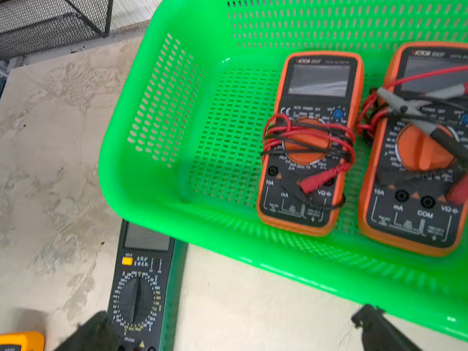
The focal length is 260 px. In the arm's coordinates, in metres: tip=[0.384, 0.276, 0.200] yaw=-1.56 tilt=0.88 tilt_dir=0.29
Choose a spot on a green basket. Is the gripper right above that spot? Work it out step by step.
Green basket: at (349, 272)
Where the gripper would land: (293, 304)
Gap right in the image ≈ 0.048 m
Gap up in the image ≈ 0.022 m
Image right, in the arm's axes = (cos(yaw), sin(yaw)) = (cos(-1.56), sin(-1.56)) = (0.011, -1.000)
Image up, in the arm's axes = (-sin(yaw), cos(yaw)) = (1.000, 0.011)
Move = gap right × image right + gap up × image up = 0.048 × (0.011, -1.000) + 0.022 × (1.000, 0.011) = (0.023, -0.048) m
Goal = tip + move = (0.384, 0.276) + (0.023, -0.048) = (0.407, 0.228) m
Length of the move = √(0.023² + (-0.048)²) = 0.053 m
Lined up (within 0.02 m)? 0.053 ≥ 0.02, so no
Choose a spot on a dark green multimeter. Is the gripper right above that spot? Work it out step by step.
Dark green multimeter: at (142, 295)
Where the gripper would land: (293, 304)
Gap right in the image ≈ -0.163 m
Gap up in the image ≈ 0.005 m
Image right, in the arm's axes = (cos(yaw), sin(yaw)) = (cos(-1.56), sin(-1.56)) = (0.011, -1.000)
Image up, in the arm's axes = (-sin(yaw), cos(yaw)) = (1.000, 0.011)
Move = gap right × image right + gap up × image up = -0.163 × (0.011, -1.000) + 0.005 × (1.000, 0.011) = (0.003, 0.163) m
Goal = tip + move = (0.384, 0.276) + (0.003, 0.163) = (0.387, 0.439) m
Length of the move = √(0.003² + 0.163²) = 0.163 m
Lined up (within 0.02 m)? 0.163 ≥ 0.02, so no
